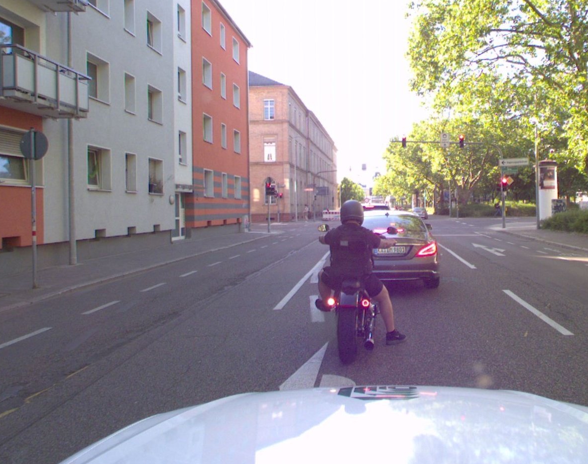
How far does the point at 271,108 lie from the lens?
162 ft

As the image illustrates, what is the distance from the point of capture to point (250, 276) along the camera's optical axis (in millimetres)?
11611

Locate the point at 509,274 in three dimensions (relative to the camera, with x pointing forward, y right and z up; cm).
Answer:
(994, 471, -91)

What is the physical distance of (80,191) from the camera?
591 inches

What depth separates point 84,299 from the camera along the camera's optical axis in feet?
31.7

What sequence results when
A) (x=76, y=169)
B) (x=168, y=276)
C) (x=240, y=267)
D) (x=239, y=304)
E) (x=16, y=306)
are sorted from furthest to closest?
(x=76, y=169) > (x=240, y=267) > (x=168, y=276) > (x=16, y=306) > (x=239, y=304)

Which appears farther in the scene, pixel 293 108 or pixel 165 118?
pixel 293 108

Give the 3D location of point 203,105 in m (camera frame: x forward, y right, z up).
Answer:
(24.45, -4.24, 6.22)

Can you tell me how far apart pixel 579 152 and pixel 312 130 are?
47059 millimetres

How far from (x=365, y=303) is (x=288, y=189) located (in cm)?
4482

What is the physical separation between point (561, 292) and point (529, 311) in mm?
1833

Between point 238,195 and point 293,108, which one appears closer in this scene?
point 238,195

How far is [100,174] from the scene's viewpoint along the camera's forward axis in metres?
16.5

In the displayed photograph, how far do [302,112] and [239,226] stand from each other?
99.0ft

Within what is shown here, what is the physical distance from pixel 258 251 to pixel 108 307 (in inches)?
380

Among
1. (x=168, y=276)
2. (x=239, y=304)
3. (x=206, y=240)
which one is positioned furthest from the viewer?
(x=206, y=240)

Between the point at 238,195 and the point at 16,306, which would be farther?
the point at 238,195

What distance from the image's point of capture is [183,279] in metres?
11.6

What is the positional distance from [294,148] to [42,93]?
41.2 meters

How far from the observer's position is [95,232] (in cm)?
1620

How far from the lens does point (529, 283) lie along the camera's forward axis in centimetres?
871

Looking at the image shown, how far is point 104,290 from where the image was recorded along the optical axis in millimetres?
10609

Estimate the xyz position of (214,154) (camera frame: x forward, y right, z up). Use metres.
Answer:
(25.99, -3.92, 4.07)
